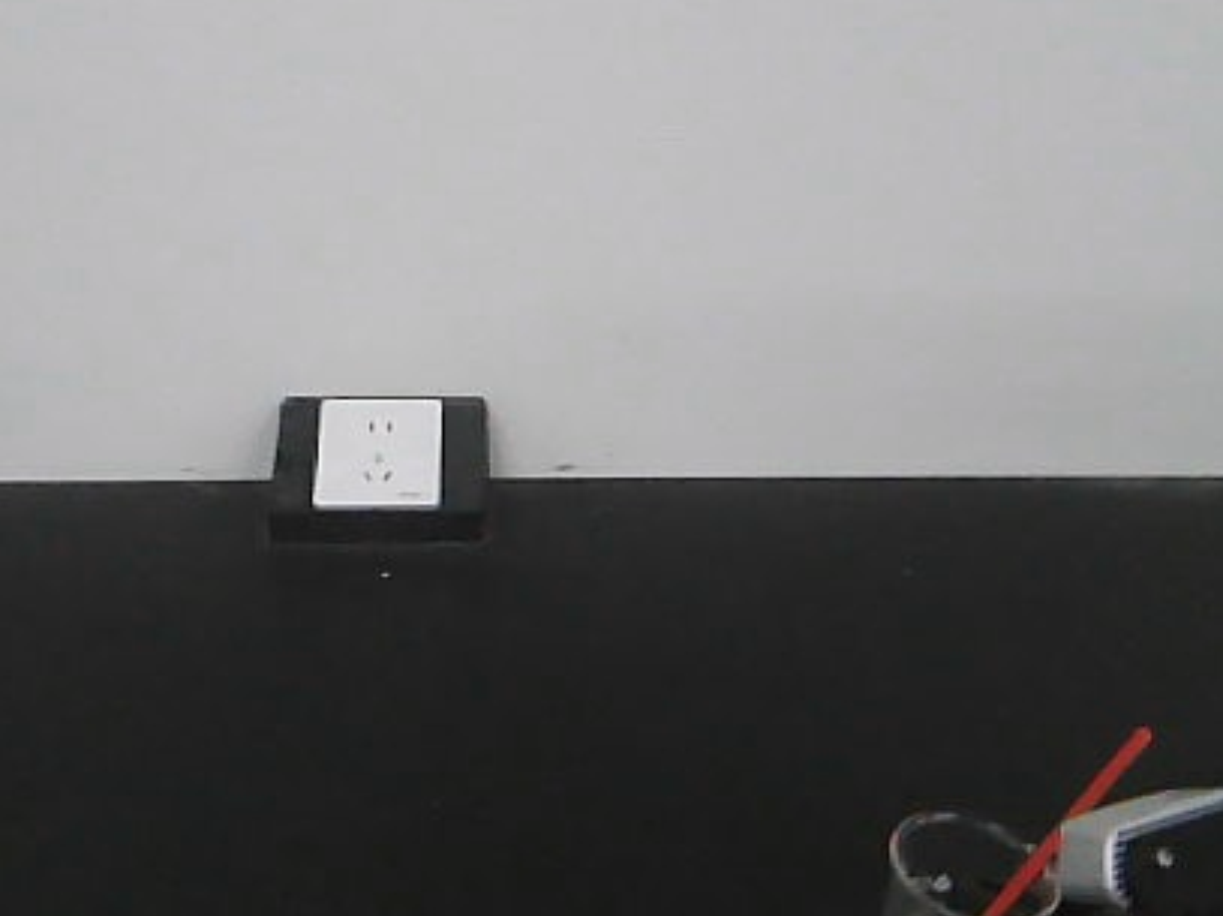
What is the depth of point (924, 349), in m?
1.05
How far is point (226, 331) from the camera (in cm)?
104.0
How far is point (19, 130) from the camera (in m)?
0.99
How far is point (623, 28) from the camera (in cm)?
96.0
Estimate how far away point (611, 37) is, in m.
0.96
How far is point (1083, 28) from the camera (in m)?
0.97
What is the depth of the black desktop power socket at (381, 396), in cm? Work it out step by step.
Opposite edges: (277, 400), (485, 391)
Actual size ≈ 14.9 cm
Size in the image = √((485 - 277)² + (400 - 391)²) = 208 px
Focal length ≈ 1480 px
Depth = focal length · actual size / size in the image = 1480 · 14.9 / 208 = 106.0 cm
